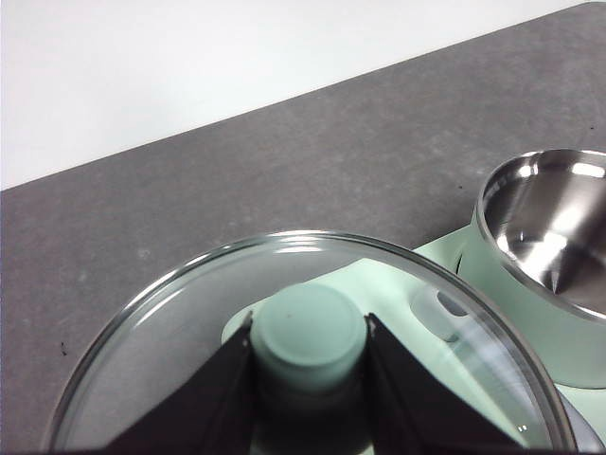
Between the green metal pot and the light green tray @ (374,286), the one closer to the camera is the light green tray.
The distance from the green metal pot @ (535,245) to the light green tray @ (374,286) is 252 millimetres.
